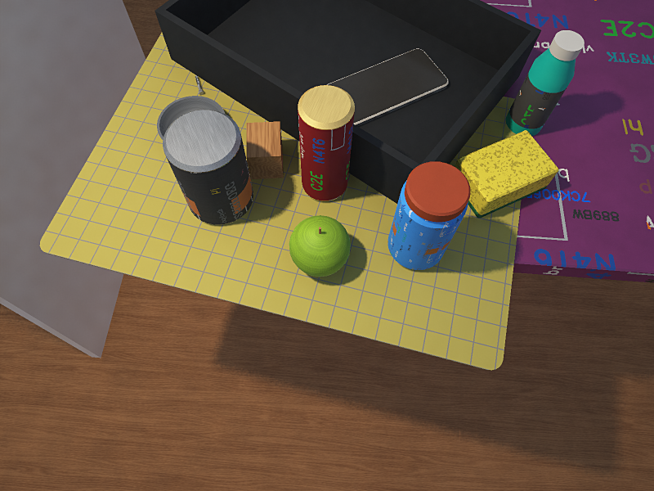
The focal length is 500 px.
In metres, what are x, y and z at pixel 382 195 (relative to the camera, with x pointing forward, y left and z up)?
(0.576, -0.065, 0.057)

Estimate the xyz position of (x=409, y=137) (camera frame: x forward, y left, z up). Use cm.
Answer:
(61.0, -10.0, 13.2)

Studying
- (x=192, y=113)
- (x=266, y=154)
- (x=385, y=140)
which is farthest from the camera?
(x=385, y=140)

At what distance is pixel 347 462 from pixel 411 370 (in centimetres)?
23.7

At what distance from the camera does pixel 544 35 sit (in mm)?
697

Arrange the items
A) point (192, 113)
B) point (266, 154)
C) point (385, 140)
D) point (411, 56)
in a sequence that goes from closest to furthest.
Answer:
1. point (192, 113)
2. point (266, 154)
3. point (385, 140)
4. point (411, 56)

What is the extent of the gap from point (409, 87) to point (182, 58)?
0.958 ft

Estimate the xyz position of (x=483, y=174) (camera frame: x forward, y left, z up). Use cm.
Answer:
(54.5, -17.0, 7.7)

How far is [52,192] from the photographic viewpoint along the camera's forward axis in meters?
0.877

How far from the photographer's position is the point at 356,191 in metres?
0.579

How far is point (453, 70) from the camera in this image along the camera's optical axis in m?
0.659

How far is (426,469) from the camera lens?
1.021m

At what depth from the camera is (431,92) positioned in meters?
0.635

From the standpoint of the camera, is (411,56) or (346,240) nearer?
(346,240)

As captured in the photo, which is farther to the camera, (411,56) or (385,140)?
(411,56)

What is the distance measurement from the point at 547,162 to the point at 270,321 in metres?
0.755

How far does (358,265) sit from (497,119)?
27.1cm

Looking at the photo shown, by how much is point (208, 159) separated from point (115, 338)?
2.675 ft

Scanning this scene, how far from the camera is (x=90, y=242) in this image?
54.4cm

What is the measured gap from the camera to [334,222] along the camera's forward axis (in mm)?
502

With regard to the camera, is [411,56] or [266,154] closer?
[266,154]

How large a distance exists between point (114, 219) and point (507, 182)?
43.3cm

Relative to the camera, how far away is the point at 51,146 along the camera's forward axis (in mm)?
865
